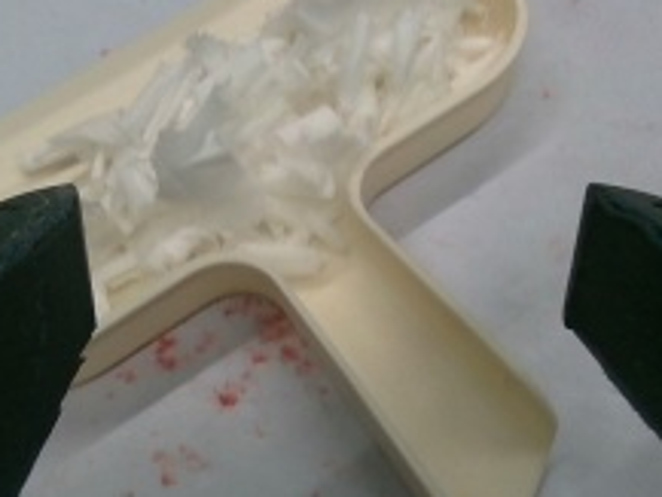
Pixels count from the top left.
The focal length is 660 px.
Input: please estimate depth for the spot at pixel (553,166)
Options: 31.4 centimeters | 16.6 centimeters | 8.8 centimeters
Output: 16.6 centimeters
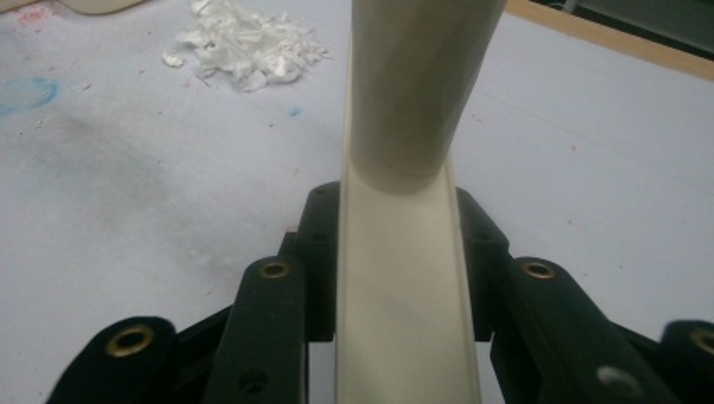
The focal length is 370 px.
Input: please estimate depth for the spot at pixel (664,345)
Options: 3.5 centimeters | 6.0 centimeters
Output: 6.0 centimeters
